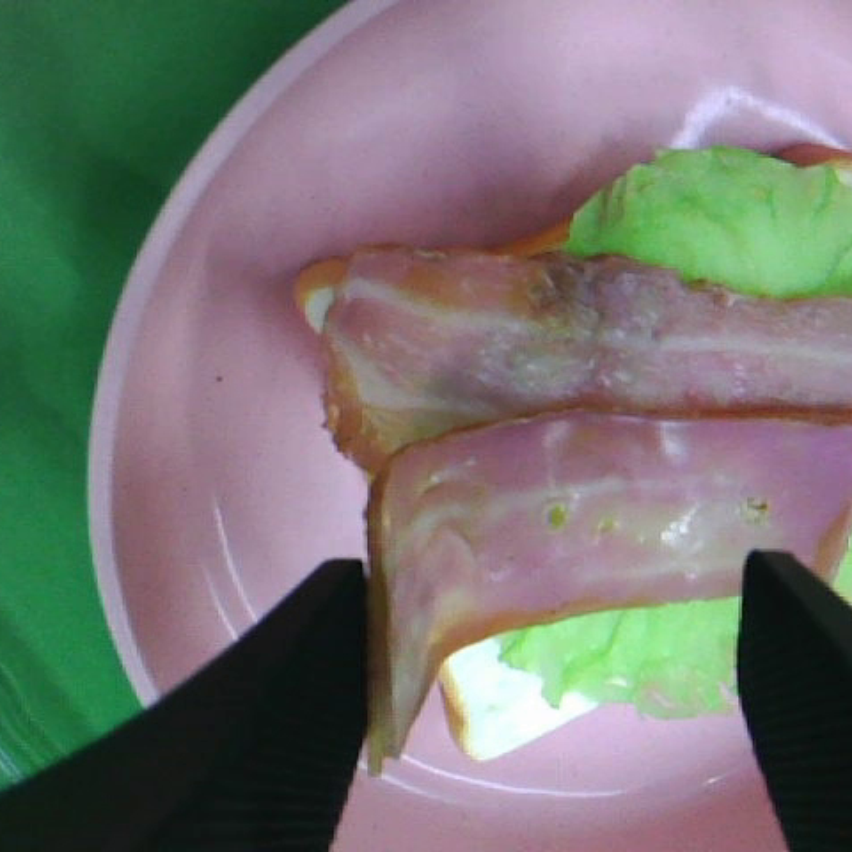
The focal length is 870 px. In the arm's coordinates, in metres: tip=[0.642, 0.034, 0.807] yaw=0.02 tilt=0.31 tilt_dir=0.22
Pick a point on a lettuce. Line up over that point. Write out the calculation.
Lettuce: pixel (742, 220)
Spot straight below the gripper: (522, 567)
Offset right in the picture ≈ 0.051 m
Offset up in the picture ≈ 0.049 m
Picture right, in the arm's axes = (cos(yaw), sin(yaw)) = (cos(0.02), sin(0.02)) = (1.000, 0.020)
Picture up, in the arm's axes = (-sin(yaw), cos(yaw)) = (-0.020, 1.000)
Move = offset right · picture right + offset up · picture up = 0.051 · (1.000, 0.020) + 0.049 · (-0.020, 1.000) = (0.050, 0.050) m
Target = tip + move = (0.642, 0.034) + (0.050, 0.050) = (0.692, 0.084) m
Distance to move = √(0.050² + 0.050²) = 0.071 m
Lined up already (within 0.02 m)? 0.071 ≥ 0.02, so no
